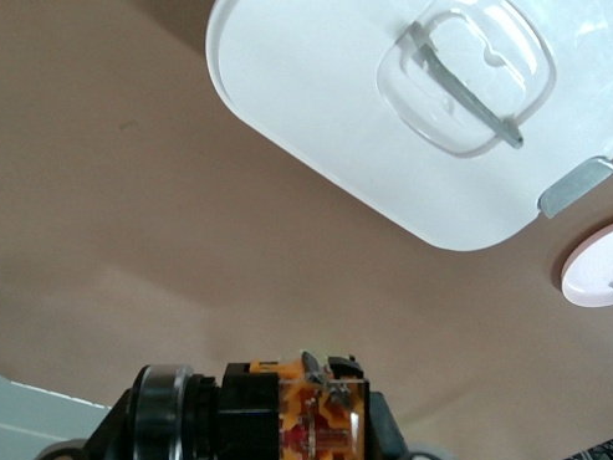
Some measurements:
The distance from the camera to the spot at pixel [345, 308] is 28.9 in.
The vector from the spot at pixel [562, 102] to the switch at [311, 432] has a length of 13.0 in.
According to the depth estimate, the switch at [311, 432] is 5.2 in from the camera.
